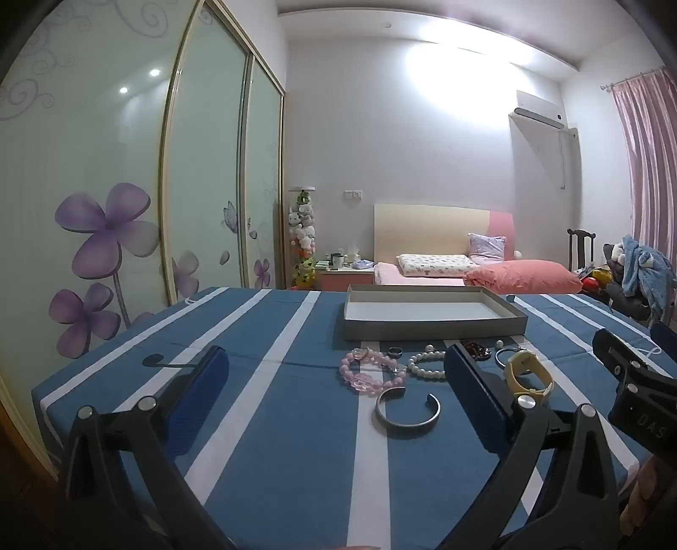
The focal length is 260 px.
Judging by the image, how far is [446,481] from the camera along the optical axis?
0.460ft

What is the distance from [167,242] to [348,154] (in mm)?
1931

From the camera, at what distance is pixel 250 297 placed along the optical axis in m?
0.612

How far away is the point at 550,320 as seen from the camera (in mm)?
410

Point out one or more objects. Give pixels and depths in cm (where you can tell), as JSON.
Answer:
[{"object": "silver cuff", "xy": [408, 413], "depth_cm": 22.9}, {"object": "pink bead bracelet", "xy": [364, 372]}, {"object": "blue striped tablecloth", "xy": [271, 423], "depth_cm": 21.4}, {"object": "bed", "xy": [466, 271]}, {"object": "pearl bracelet", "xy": [425, 366]}, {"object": "shallow grey box tray", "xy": [432, 328], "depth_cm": 38.0}]

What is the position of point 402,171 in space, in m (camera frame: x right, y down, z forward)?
(0.616, -0.994, 2.298)

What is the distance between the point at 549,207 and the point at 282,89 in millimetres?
3186

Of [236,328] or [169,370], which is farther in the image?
[236,328]

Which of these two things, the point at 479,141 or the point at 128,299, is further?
the point at 479,141

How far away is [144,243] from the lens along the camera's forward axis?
29.80 inches

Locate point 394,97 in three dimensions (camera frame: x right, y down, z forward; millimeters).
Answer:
(570, -1797, 2137)

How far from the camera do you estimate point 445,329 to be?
37.8 cm

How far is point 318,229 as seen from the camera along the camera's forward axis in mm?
2481

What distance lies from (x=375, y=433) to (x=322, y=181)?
2.427 m

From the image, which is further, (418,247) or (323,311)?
(418,247)

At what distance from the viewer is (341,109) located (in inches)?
87.28

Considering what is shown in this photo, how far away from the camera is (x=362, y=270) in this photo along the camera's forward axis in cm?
218.8

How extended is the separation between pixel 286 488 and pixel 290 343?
9.74 inches
